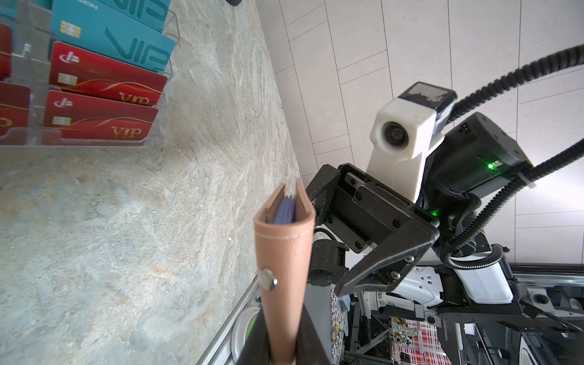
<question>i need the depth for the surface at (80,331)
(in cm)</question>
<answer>18.8</answer>
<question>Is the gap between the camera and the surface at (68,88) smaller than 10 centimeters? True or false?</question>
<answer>False</answer>
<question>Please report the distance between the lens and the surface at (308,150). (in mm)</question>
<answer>732</answer>
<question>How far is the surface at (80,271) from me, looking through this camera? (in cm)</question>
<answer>19.3</answer>
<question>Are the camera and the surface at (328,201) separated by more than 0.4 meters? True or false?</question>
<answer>False</answer>
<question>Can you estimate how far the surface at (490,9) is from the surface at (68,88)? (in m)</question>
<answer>0.774</answer>
